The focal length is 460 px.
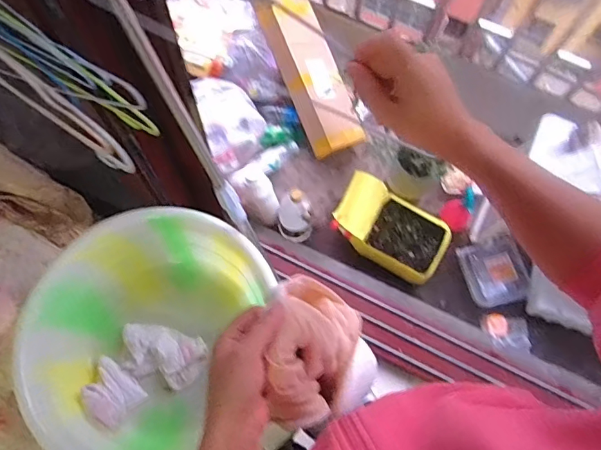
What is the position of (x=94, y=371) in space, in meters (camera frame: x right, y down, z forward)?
(-0.413, 0.294, 0.927)

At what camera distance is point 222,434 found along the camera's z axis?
0.370m

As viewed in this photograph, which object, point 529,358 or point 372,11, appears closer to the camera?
point 529,358

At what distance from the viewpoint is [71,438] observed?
0.804m

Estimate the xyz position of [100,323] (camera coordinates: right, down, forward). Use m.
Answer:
(-0.408, 0.201, 0.941)

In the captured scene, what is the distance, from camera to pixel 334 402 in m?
0.574

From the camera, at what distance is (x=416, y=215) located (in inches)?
55.46

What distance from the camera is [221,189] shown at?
2.533 ft

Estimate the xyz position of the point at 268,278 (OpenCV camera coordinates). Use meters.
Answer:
(-0.058, 0.097, 0.842)

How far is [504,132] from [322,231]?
31.37 inches

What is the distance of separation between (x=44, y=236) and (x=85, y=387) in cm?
30.9

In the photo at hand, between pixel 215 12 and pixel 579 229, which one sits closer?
pixel 579 229

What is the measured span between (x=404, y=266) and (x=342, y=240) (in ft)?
0.736

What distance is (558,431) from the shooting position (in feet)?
0.905

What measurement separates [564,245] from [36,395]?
84.0cm

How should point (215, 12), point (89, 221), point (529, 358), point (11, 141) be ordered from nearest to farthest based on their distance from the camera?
point (89, 221), point (11, 141), point (529, 358), point (215, 12)

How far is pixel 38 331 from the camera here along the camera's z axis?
84.5 centimetres

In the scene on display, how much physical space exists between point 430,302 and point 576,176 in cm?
55.9

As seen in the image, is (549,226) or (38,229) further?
(38,229)

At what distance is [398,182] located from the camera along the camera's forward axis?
5.088 ft

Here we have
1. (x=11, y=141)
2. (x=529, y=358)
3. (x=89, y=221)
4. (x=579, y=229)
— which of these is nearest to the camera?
(x=579, y=229)

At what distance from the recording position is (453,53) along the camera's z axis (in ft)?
5.312

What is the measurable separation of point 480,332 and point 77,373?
3.526 ft
